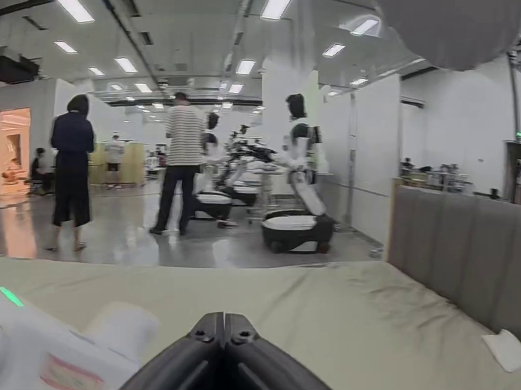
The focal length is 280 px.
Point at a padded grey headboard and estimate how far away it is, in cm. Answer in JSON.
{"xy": [468, 244], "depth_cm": 64.7}
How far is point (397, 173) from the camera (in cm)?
239.5
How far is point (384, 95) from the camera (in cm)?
249.7
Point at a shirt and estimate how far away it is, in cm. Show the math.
Position in the image: (187, 125)
Edges: (185, 105), (185, 165)
Size in pixels = 165 - 105 = 60 px
Actual size ~ 68.3 cm
Depth = focal length * actual size / size in pixels = 280 * 68.3 / 60 = 318.7 cm
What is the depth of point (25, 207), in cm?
483.2
